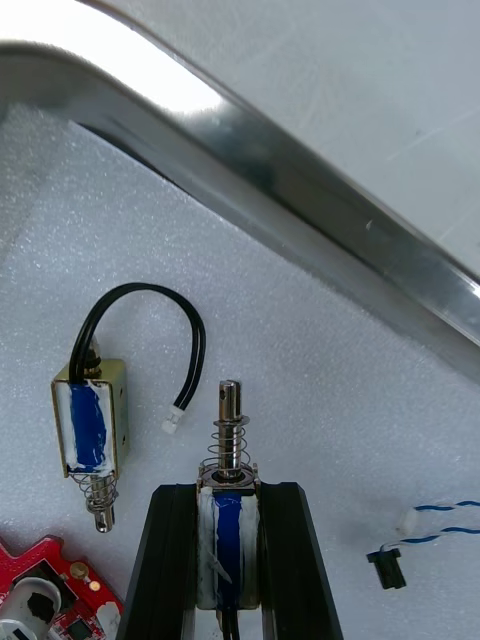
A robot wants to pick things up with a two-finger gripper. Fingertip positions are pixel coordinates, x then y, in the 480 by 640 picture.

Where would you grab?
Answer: [[30, 417], [164, 415]]

